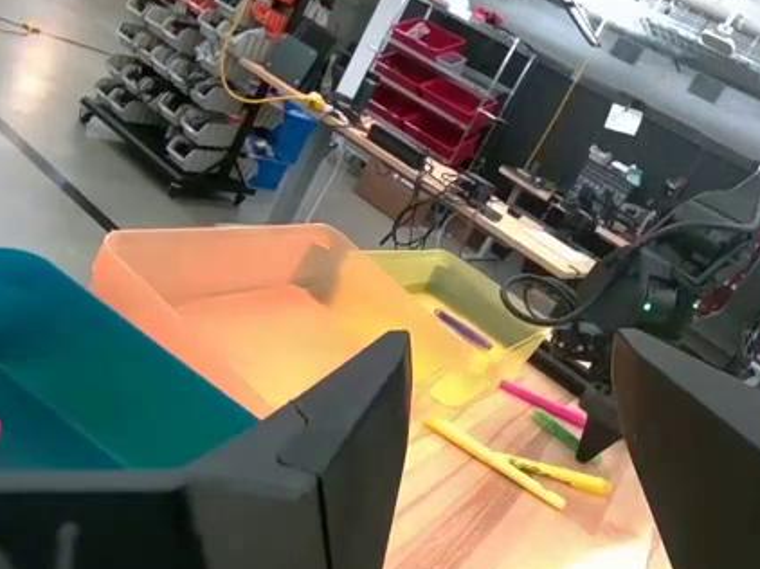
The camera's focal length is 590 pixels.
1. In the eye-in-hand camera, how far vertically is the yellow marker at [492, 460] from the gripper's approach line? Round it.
Should be 27 centimeters down.
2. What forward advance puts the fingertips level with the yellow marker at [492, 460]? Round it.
About 31 centimeters, forward only.
